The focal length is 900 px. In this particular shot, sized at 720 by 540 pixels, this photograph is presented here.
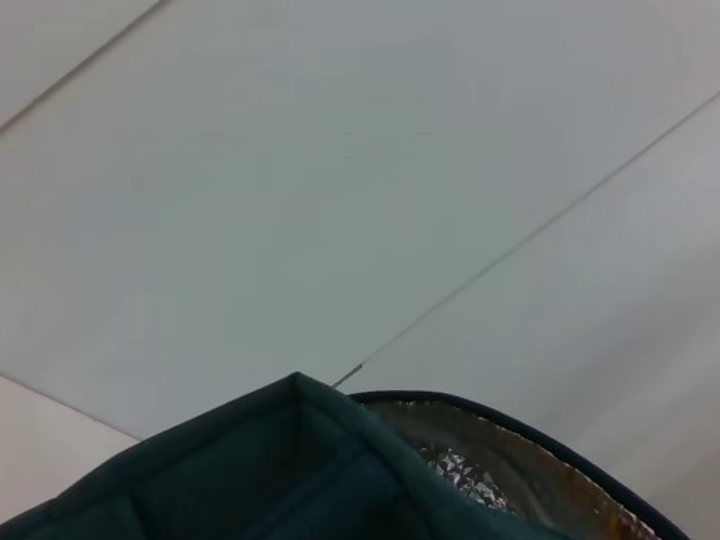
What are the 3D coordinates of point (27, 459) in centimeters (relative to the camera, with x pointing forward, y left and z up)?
(46.2, 17.2, -9.8)

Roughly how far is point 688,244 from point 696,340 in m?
0.278

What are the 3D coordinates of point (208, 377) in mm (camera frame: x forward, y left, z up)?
(603, 102, -73)

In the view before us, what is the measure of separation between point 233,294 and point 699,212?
0.485 metres

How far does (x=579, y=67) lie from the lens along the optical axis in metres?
0.574

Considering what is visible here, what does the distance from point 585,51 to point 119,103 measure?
299 mm

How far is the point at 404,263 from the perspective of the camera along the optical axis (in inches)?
24.83

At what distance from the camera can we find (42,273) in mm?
454

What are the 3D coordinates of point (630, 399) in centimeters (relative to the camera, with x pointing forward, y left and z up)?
(115.1, -33.5, -16.2)

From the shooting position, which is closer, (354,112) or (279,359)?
(354,112)

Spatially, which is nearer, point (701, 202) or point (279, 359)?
point (279, 359)

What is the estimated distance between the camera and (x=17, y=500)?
1.395 feet

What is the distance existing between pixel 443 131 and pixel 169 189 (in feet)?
0.574

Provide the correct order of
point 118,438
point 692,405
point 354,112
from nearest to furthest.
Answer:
1. point 354,112
2. point 118,438
3. point 692,405

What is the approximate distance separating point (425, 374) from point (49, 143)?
17.78 inches

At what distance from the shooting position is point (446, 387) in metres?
0.822

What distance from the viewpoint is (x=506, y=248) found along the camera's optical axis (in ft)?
2.279

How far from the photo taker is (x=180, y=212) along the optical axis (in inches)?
18.69

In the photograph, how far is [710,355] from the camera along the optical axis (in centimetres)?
119.7

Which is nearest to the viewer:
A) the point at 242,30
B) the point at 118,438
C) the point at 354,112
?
the point at 242,30

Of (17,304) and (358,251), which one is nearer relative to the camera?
(17,304)

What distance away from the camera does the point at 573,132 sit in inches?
24.65

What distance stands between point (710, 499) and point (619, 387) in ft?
2.369
